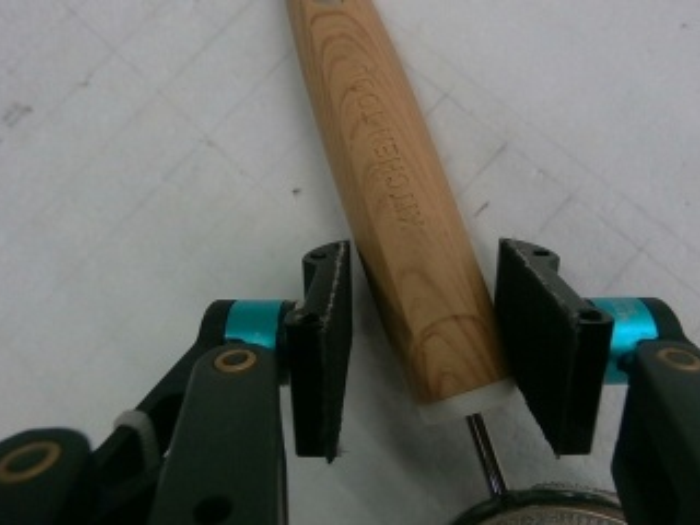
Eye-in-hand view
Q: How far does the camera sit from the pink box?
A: not in this picture
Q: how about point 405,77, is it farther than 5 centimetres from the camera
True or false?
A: true
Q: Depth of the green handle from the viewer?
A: green handle not found
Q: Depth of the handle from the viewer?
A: 10.0 centimetres
